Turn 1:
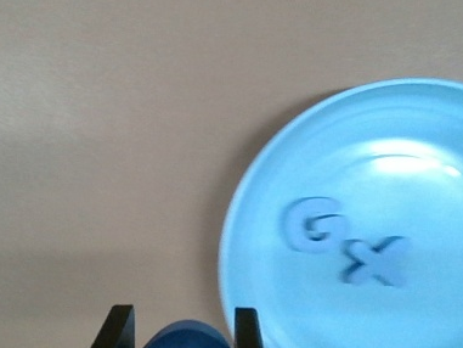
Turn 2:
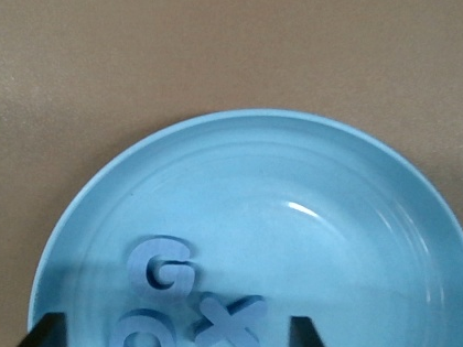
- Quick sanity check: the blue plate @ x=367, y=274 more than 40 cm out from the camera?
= No
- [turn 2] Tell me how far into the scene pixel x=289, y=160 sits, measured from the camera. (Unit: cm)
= 19.3
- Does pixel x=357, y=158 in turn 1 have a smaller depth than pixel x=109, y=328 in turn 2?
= No
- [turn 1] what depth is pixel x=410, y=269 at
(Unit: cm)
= 27.3
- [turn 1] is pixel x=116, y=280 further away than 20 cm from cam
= Yes
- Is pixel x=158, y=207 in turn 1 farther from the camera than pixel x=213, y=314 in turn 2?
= Yes
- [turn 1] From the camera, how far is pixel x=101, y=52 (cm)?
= 26.2
